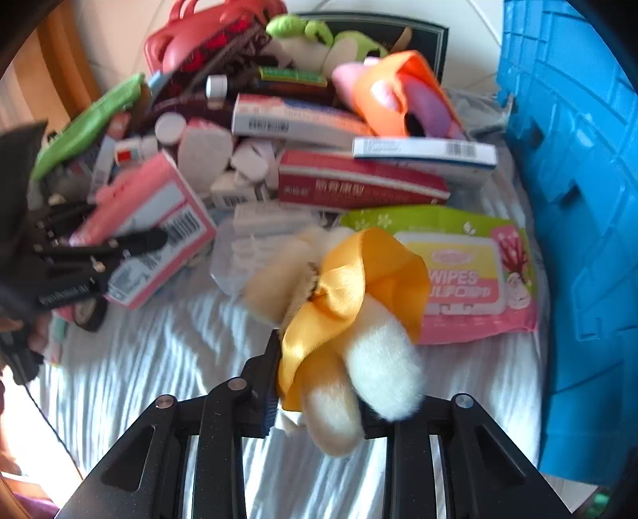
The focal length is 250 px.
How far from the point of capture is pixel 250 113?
167 millimetres

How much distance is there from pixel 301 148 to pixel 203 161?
93 mm

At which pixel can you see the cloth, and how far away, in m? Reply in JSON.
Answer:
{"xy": [160, 359], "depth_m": 0.153}

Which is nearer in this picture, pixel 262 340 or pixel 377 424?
pixel 377 424

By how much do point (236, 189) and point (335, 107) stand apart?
0.157 meters

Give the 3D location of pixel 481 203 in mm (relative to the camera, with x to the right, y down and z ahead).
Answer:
(171, -70, 200)

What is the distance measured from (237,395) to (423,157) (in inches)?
7.46

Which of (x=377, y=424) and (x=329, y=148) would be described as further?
(x=329, y=148)

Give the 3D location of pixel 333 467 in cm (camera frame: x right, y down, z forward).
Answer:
(1.2, 11.7, 11.3)

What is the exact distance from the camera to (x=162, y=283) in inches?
7.02

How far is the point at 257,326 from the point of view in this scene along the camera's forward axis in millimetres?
163

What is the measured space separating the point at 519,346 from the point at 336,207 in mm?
186

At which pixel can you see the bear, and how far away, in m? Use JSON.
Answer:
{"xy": [347, 319], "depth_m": 0.071}

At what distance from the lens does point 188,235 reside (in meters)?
0.169

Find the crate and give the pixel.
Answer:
(578, 200)

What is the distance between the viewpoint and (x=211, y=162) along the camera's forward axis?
0.667 ft

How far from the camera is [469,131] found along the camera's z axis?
0.873ft

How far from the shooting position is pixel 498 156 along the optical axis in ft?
0.775

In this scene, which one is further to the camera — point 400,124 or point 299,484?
point 400,124

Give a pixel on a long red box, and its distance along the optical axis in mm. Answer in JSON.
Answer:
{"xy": [359, 188], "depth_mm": 179}

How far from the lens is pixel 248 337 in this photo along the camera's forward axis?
159mm
